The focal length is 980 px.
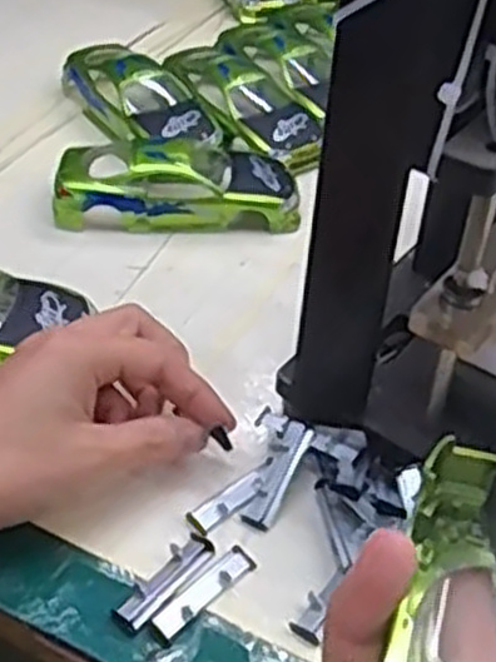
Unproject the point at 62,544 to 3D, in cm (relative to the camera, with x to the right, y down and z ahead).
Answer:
(-6.8, 7.8, 36.5)

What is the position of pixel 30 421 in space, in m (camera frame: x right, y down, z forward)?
(-0.076, 0.031, 0.343)

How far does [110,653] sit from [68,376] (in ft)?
0.309

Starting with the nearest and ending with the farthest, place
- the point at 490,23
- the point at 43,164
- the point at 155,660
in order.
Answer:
the point at 490,23, the point at 155,660, the point at 43,164

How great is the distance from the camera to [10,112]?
583 mm

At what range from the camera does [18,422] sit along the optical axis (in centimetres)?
34.1

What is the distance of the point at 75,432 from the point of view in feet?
1.157

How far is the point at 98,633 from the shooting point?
33.9 cm

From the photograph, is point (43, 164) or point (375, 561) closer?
point (375, 561)

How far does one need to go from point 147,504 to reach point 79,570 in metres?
0.037

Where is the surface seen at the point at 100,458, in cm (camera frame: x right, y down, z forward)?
(-5.4, 4.6, 35.9)

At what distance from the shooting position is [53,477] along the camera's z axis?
13.66 inches

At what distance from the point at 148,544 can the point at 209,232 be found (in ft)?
0.632

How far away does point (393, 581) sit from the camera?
0.631ft

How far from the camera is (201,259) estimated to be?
49.3cm

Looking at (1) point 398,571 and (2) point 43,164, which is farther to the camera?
(2) point 43,164

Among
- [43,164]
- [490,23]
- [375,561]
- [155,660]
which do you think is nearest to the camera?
[375,561]

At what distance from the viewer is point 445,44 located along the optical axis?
0.285m

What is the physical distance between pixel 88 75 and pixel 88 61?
0.041ft

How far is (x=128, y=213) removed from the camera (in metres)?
0.503

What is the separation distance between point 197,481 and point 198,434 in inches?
0.72

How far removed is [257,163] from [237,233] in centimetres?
4.3
